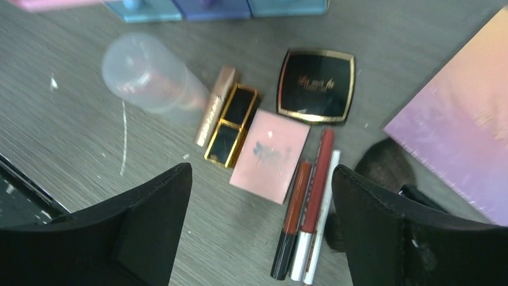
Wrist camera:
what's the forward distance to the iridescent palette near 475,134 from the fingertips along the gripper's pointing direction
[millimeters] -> ~65mm.
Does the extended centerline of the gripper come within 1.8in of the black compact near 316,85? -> No.
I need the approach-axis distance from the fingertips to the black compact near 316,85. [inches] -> ~4.2in.
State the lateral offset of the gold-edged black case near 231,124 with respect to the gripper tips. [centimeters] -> 2.7cm left.
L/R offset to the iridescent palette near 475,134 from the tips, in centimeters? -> 17.9cm right.
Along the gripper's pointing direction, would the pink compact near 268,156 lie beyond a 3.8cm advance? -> Yes.
